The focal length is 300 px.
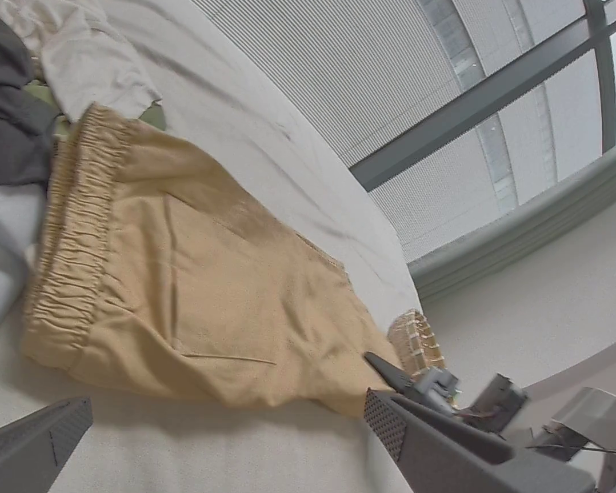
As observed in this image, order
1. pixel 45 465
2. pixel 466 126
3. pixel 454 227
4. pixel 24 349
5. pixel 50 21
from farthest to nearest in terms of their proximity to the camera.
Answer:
pixel 454 227, pixel 466 126, pixel 50 21, pixel 24 349, pixel 45 465

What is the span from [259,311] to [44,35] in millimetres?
311

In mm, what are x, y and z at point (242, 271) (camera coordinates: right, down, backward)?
(-52, 20, -234)

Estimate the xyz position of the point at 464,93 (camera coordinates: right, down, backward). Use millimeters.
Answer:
(778, -702, -1300)

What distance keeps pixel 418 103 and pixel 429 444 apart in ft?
5.046

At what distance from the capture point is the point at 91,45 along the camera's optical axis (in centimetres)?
19.8

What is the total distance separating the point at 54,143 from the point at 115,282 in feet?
0.437

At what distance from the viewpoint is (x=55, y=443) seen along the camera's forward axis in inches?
1.99

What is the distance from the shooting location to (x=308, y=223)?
1.756 feet

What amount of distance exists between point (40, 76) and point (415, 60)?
1403mm

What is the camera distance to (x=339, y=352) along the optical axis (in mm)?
302

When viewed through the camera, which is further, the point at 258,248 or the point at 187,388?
the point at 258,248

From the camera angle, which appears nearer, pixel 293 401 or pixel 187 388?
pixel 187 388

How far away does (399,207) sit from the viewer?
1.628 meters

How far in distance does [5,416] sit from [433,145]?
5.137 feet

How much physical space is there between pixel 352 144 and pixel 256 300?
134.2 cm

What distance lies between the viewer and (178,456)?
0.157 metres

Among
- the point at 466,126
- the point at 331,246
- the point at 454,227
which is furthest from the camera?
the point at 454,227

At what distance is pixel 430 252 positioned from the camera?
72.59 inches

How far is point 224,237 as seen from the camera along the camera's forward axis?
9.15 inches

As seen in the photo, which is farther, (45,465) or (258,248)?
(258,248)

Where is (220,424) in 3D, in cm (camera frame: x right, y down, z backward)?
(-6.0, 13.8, -20.0)

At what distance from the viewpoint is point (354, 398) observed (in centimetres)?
29.3
